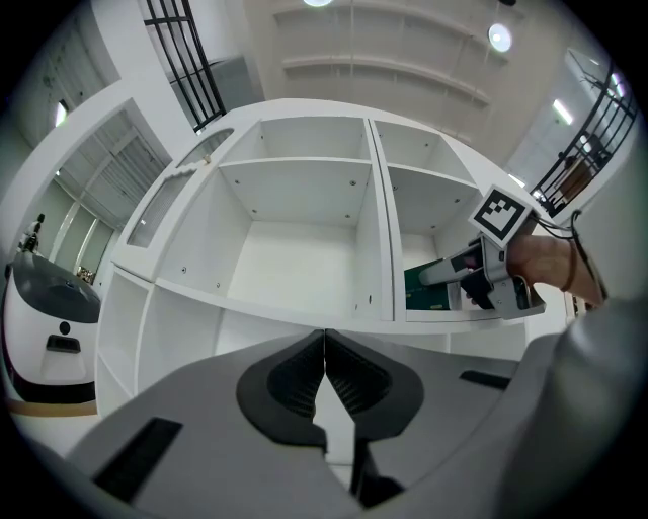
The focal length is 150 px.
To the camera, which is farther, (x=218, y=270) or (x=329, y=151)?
(x=329, y=151)

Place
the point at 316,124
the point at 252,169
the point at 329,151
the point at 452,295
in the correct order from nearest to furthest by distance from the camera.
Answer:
the point at 452,295 < the point at 252,169 < the point at 316,124 < the point at 329,151

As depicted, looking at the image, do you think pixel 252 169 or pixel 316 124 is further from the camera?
pixel 316 124

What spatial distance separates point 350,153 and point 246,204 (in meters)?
0.45

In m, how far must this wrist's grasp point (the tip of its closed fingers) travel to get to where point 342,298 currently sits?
0.32

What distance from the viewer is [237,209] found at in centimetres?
43.8

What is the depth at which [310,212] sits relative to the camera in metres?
0.46

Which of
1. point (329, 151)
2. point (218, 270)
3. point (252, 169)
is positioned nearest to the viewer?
point (252, 169)

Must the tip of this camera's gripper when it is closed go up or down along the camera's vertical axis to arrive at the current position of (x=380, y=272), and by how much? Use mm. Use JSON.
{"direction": "up", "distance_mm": 33}

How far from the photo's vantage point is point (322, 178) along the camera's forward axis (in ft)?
1.13

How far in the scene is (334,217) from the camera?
472 millimetres

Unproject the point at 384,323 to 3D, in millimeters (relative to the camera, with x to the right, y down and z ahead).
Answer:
(73, 79, 165)

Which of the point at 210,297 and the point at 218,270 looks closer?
the point at 210,297

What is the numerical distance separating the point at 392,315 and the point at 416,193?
0.32 meters

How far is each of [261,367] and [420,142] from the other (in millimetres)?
724

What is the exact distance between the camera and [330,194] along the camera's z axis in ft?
1.27

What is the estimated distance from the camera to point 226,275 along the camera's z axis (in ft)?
1.38

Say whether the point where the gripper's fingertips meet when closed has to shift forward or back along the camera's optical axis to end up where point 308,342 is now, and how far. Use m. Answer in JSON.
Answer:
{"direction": "back", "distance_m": 0.022}

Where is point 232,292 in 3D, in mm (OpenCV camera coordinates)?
(-281, 110, 432)

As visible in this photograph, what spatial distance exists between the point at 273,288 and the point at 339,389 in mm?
381

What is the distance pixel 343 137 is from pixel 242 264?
0.59 metres

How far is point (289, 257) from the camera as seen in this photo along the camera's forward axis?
0.47 m

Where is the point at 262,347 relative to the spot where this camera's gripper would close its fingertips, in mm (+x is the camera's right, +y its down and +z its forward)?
(-42, -2, -33)

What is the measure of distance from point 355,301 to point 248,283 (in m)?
0.32

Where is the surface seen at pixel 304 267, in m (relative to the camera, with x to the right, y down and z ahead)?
(-0.054, 0.030, 0.459)

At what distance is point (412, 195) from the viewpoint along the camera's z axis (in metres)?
0.34

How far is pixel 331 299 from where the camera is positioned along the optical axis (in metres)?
0.42
